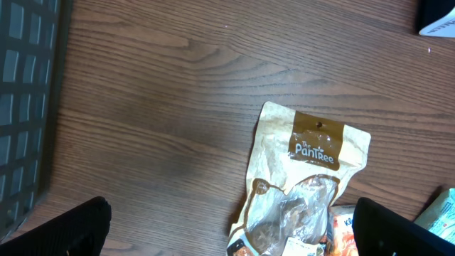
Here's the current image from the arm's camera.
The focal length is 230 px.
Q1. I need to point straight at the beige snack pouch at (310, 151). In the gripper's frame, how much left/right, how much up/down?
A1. 10.2 cm to the right, 8.0 cm down

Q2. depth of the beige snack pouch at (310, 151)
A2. ~28.8 cm

